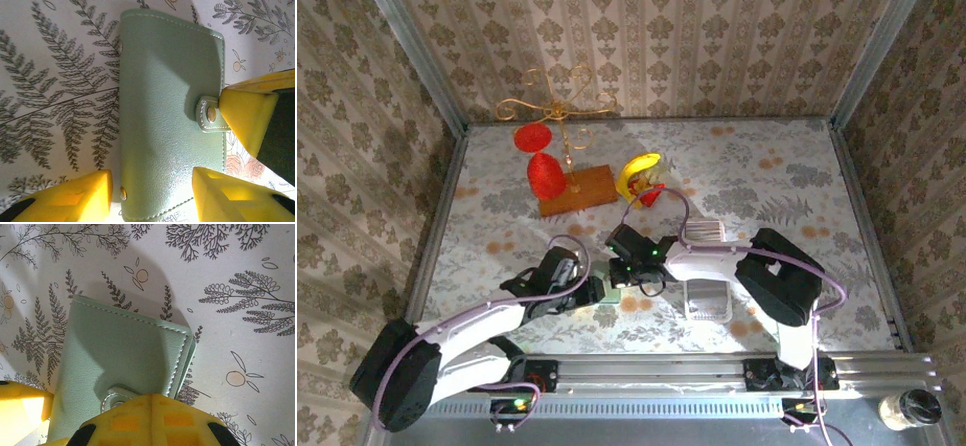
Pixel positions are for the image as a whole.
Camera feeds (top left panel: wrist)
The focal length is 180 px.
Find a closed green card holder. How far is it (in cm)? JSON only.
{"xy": [171, 116], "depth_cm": 9.2}
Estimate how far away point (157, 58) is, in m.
0.085
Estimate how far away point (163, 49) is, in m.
0.087
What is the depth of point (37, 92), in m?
0.079
